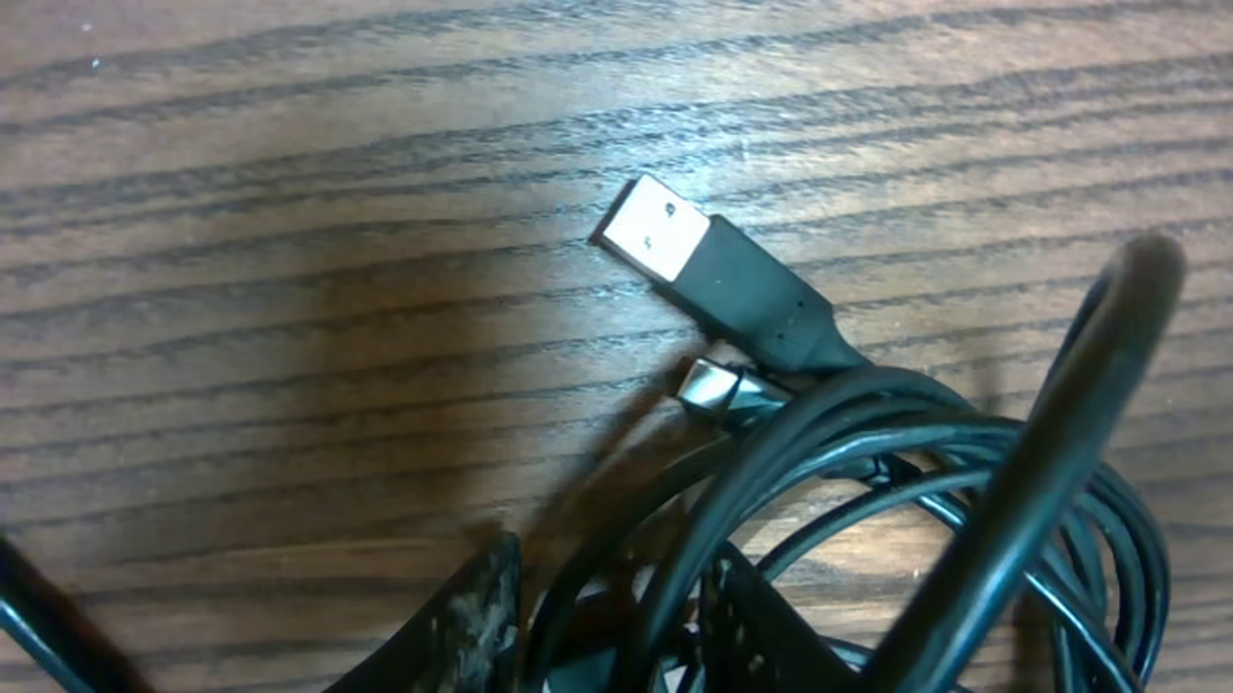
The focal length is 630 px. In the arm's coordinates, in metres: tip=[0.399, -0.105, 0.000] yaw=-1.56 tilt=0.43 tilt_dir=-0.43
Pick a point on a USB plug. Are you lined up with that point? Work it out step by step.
USB plug: at (721, 278)
Spot straight below the gripper: (612, 569)
Error right in the image ≈ 0.017 m
Error up in the image ≈ 0.045 m
Image right, in the arm's axes = (cos(yaw), sin(yaw)) = (cos(-1.56), sin(-1.56)) = (0.011, -1.000)
Image up, in the arm's axes = (-sin(yaw), cos(yaw)) = (1.000, 0.011)
Move = error right · image right + error up · image up = 0.017 · (0.011, -1.000) + 0.045 · (1.000, 0.011) = (0.045, -0.017) m
New position = tip + move = (0.399, -0.105) + (0.045, -0.017) = (0.444, -0.122) m
Distance to move = √(0.045² + (-0.017)²) = 0.048 m
Lined up (within 0.02 m)? 0.048 ≥ 0.02, so no
